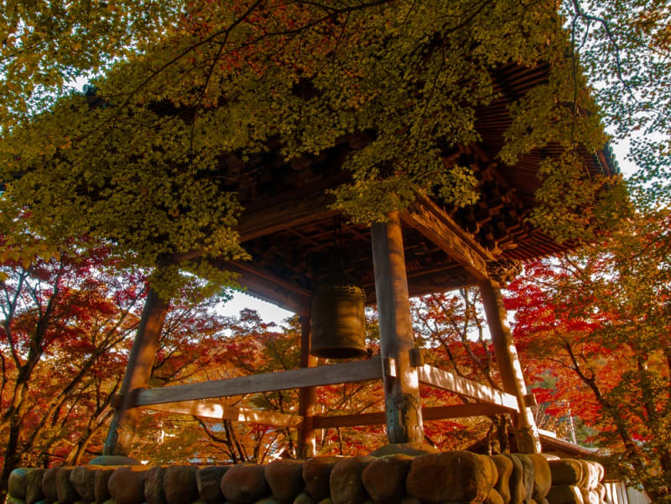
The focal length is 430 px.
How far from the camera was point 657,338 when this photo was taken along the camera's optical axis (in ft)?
17.8

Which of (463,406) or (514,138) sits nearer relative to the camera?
(514,138)

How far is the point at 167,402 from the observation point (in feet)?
17.3

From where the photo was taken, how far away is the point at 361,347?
6023 millimetres

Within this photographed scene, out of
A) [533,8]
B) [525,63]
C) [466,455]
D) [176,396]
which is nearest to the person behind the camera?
[466,455]

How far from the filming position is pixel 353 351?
608cm

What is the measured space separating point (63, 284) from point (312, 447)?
5758 millimetres

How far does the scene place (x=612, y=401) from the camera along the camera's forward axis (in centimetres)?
695

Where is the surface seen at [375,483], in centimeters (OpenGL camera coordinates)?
(23, -134, -247)

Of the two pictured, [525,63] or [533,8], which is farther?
[525,63]

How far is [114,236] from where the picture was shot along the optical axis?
4.77 meters

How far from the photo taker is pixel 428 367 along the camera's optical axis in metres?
4.29

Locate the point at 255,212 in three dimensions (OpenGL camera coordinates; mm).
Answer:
(-1088, 530, -5789)

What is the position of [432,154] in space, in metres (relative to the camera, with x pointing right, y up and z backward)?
(0.87, 0.87, -3.85)

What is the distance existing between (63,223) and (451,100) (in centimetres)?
374

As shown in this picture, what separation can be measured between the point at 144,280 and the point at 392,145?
6.81 m

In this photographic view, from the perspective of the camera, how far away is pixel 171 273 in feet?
17.1

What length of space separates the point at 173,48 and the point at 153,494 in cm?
353

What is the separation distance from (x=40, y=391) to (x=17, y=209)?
6373 mm

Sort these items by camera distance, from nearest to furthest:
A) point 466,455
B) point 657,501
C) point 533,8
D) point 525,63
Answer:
point 466,455
point 533,8
point 525,63
point 657,501

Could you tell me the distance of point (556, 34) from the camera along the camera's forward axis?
3.42 metres

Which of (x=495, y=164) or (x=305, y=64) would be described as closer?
(x=305, y=64)

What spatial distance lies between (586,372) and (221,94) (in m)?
9.88
